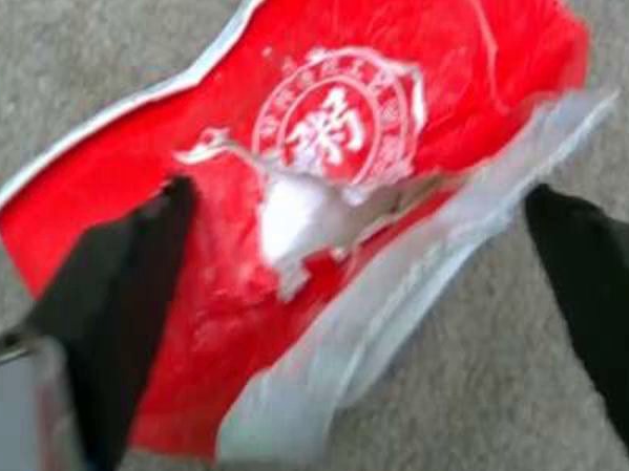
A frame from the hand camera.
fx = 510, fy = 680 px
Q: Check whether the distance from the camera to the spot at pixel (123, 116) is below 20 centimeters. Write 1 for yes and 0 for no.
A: 1
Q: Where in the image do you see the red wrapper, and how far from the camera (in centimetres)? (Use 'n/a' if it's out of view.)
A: (365, 94), 12.1 centimeters
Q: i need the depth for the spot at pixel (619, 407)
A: 10.0 centimeters.
